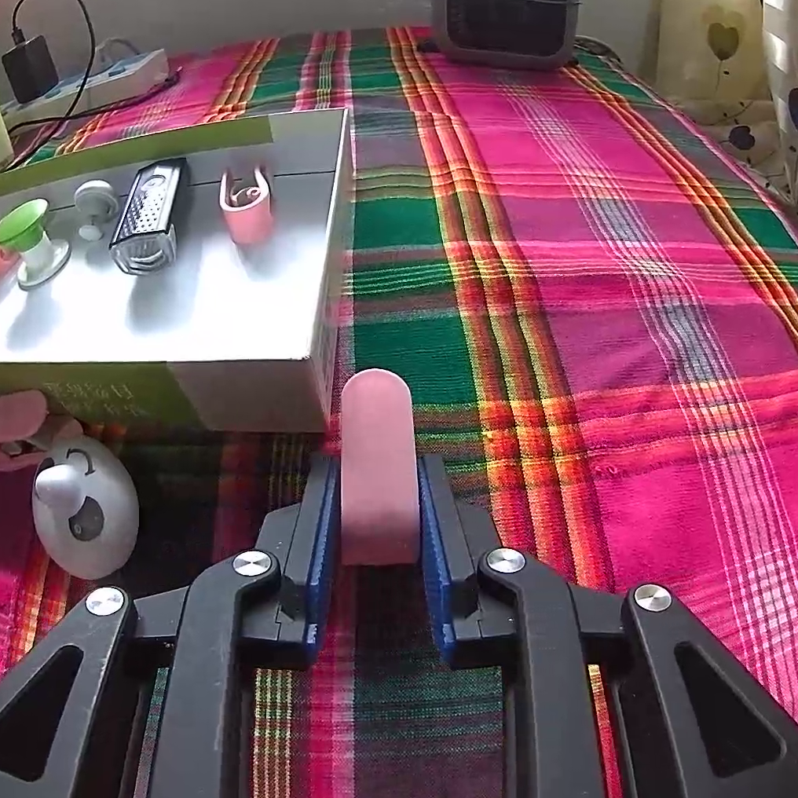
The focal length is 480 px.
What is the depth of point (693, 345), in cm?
14.9
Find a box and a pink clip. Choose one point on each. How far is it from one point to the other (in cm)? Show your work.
Box: pixel (224, 337), depth: about 16.5 cm
Pink clip: pixel (246, 206), depth: about 18.5 cm
Gap in the image plane: about 5.4 cm
Depth gap = 18.5 - 16.5 = 2.0 cm
Total distance = sqrt(gap in the image plane^2 + depth gap^2) = sqrt(5.4^2 + 2.0^2) = 5.8 cm
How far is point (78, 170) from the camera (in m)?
0.219
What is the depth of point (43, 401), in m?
0.124
